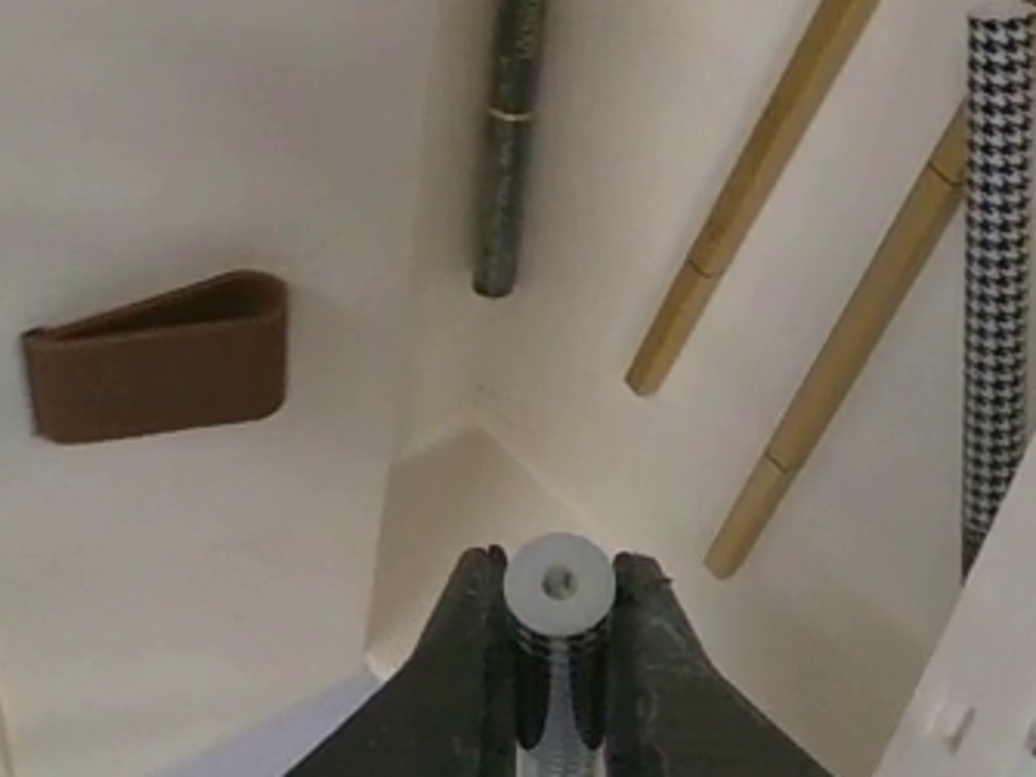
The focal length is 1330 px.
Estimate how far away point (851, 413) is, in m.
0.246
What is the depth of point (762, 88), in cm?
23.3
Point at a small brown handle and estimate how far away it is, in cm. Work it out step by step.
Pixel: (171, 363)
Endpoints: (25, 377), (285, 341)
Span in pixels = sqrt((285 - 25)^2 + (377 - 341)^2) = 262 px
True span ≈ 3.6 cm
Distance = focal length * true span / span in pixels = 1330 * 3.6 / 262 = 18.3 cm
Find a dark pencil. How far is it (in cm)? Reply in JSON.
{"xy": [508, 82], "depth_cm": 27.7}
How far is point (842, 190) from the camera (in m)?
0.229
